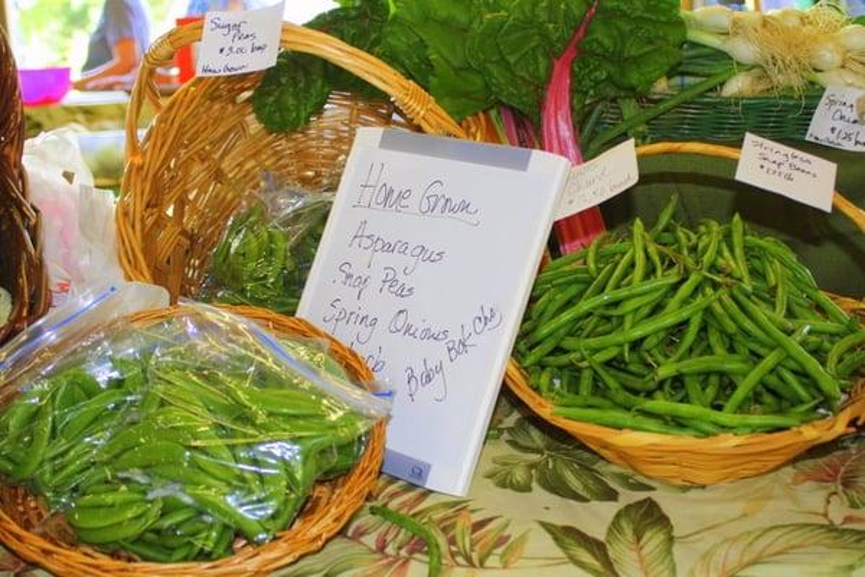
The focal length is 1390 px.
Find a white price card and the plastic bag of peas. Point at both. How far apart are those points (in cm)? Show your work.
White price card: at (434, 284), depth ≈ 113.0 cm
Plastic bag of peas: at (267, 250), depth ≈ 130.8 cm
Gap in the image plane ≈ 16.1 cm
Depth gap = 130.8 − 113.0 = 17.8 cm
Total distance = √(gap in the image plane² + depth gap²) = √(16.1² + 17.8²) = 24.0 cm
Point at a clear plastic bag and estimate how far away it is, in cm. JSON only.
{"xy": [71, 215], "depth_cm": 137.3}
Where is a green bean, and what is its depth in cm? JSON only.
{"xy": [718, 416], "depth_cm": 104.7}
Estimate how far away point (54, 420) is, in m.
1.00
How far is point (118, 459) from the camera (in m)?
0.97
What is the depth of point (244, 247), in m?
1.31
